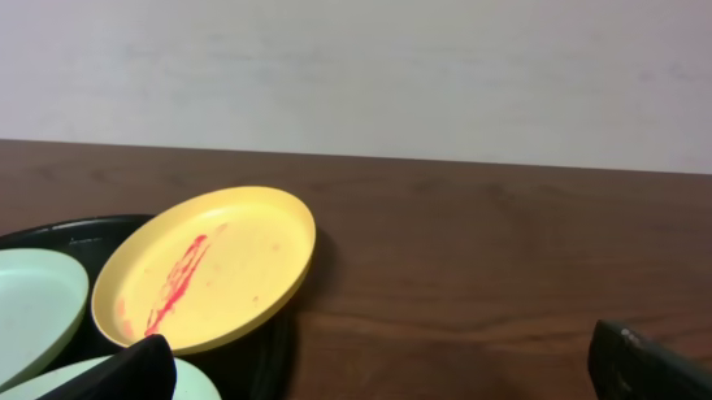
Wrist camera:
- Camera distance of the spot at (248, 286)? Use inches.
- 13.1 inches
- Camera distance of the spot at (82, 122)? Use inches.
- 25.8 inches
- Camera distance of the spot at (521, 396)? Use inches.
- 10.6 inches
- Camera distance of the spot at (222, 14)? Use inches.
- 21.6 inches
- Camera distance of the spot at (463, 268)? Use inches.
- 15.4 inches
